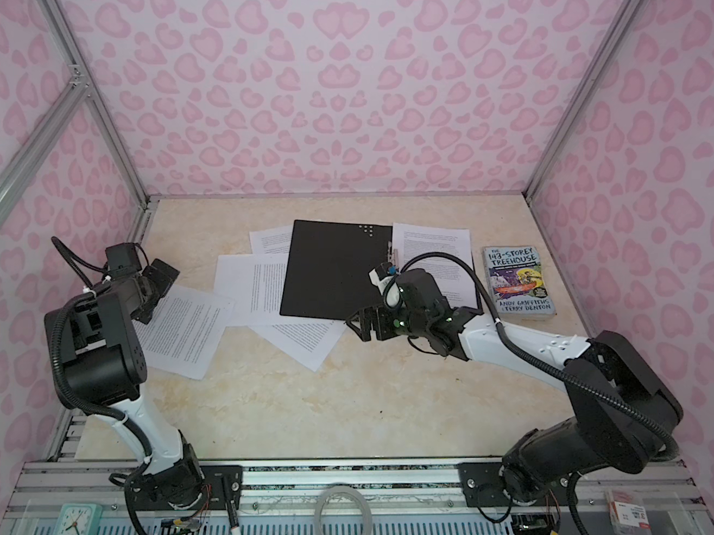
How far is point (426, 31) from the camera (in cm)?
90.5
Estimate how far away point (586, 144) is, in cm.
103.4
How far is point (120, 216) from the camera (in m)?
1.17
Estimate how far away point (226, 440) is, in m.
0.81
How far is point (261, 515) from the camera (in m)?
0.72
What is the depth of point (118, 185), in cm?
115.4
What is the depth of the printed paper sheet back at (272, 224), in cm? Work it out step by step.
Opposite edges: (252, 225), (292, 224)
Physical size ≈ 11.3 cm
Apparent size = √((292 − 252)² + (225 − 224)²) = 40 px
Focal length ≈ 410 px
Depth = focal length × physical size / apparent size = 410 × 11.3 / 40 = 115.8 cm
